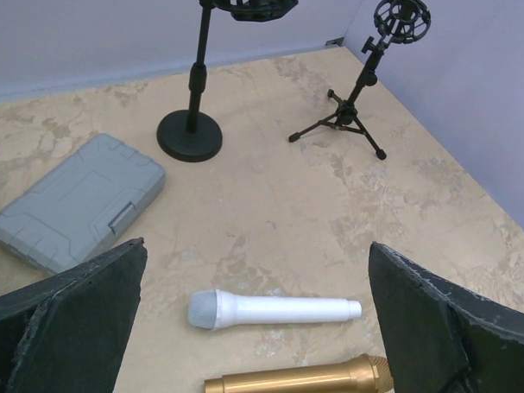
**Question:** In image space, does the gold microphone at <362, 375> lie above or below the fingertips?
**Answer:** Below

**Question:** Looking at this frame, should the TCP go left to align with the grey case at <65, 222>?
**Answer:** Yep

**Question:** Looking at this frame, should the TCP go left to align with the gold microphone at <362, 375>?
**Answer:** Nope

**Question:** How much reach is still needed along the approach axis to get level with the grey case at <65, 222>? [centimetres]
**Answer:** Around 18.5cm

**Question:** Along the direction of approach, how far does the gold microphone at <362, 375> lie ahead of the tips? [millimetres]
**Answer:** Around 48mm

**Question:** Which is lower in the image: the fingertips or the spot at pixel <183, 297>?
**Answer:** The spot at pixel <183, 297>

